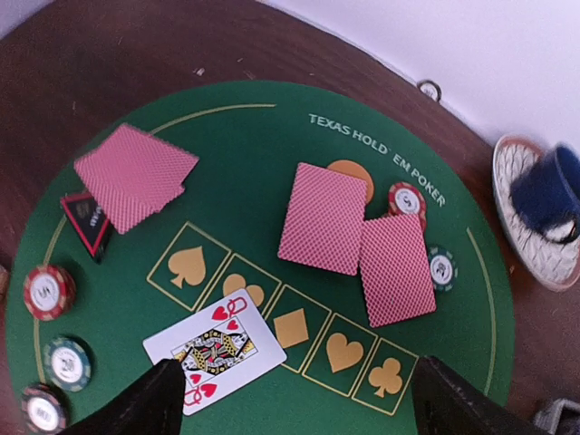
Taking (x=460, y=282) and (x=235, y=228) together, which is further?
(x=460, y=282)

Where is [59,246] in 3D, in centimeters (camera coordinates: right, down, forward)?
(-19.3, 2.5, 20.1)

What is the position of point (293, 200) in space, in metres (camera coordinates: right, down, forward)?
(-0.001, -0.012, 0.249)

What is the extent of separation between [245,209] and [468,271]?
8.85 inches

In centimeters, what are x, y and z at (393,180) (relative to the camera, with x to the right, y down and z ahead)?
(9.8, -3.4, 29.1)

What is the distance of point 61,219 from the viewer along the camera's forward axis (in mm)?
208

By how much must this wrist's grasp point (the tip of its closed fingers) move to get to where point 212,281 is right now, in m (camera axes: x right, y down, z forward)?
(-0.063, -0.005, 0.129)

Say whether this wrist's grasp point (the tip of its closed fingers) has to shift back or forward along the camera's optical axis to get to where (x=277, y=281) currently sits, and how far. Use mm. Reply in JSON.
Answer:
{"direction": "forward", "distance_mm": 140}

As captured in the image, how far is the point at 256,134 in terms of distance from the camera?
10.89 inches

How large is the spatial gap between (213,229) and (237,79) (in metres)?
0.169

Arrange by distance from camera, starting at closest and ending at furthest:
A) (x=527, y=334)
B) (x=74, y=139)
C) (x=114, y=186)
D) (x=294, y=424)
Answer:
(x=294, y=424) < (x=114, y=186) < (x=74, y=139) < (x=527, y=334)

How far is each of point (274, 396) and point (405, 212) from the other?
0.187 meters

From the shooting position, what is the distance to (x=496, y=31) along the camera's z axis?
0.271 m

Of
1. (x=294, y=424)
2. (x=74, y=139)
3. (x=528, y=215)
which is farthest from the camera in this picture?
(x=528, y=215)

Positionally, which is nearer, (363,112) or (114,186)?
(114,186)

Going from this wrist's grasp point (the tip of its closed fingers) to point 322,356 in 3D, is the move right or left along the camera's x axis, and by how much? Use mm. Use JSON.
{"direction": "right", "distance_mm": 19}

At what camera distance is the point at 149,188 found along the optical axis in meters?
0.225

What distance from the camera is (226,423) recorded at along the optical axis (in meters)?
0.184

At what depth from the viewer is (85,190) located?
0.221 m

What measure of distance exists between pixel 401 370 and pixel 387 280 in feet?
0.259

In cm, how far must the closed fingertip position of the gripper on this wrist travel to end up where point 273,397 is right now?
13.3

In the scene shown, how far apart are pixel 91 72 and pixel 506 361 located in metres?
0.554

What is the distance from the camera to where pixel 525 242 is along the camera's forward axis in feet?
0.977

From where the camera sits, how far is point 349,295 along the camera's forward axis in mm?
239

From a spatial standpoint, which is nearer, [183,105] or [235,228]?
[235,228]

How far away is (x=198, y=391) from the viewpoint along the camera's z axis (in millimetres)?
188

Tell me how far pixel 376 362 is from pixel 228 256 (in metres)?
0.146
